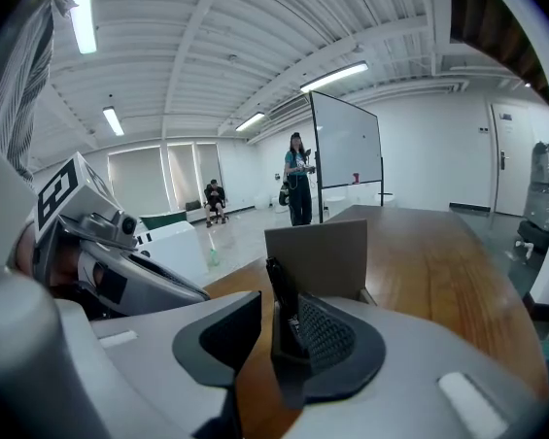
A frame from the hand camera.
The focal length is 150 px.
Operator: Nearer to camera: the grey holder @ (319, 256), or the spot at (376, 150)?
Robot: The grey holder @ (319, 256).
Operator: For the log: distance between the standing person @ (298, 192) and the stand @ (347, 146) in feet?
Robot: 3.9 ft.
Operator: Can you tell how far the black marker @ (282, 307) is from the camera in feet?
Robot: 0.4 ft.
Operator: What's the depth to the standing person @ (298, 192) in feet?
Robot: 7.8 ft.
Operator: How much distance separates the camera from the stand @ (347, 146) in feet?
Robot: 4.2 ft.
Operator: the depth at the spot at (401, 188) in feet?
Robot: 7.6 ft.
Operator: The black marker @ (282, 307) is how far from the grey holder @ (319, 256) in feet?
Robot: 0.2 ft.
